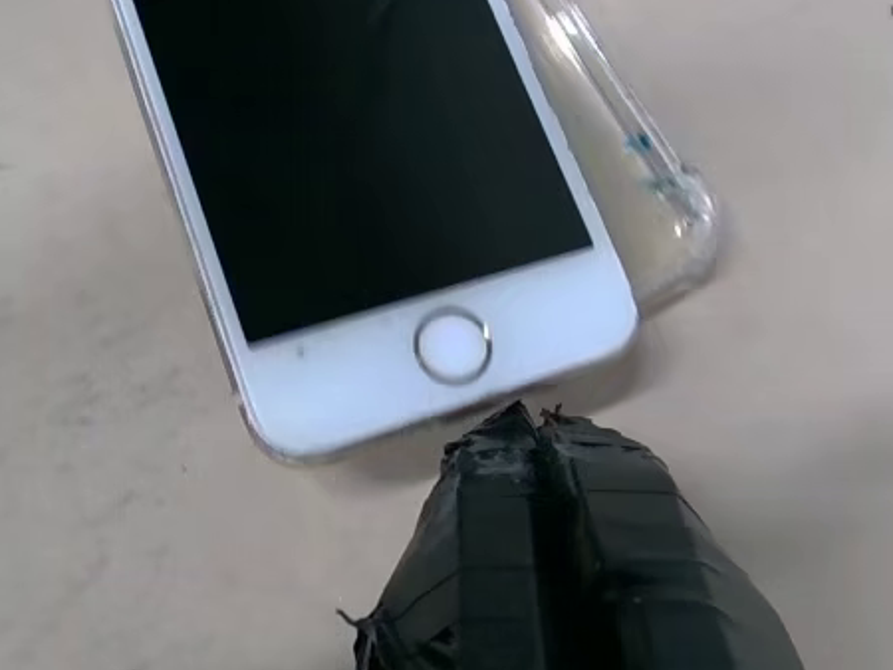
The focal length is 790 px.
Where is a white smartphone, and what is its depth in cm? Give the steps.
Pixel: (346, 296)
Edges: (172, 193), (533, 70)
Apparent span = sqrt((533 - 172)^2 + (193 - 70)^2) = 381 px
Physical span: about 5.7 cm
Distance from the camera = focal length * physical span / apparent span = 790 * 5.7 / 381 = 11.8 cm
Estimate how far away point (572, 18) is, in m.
0.14
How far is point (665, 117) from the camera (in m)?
0.13
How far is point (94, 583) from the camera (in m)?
0.11
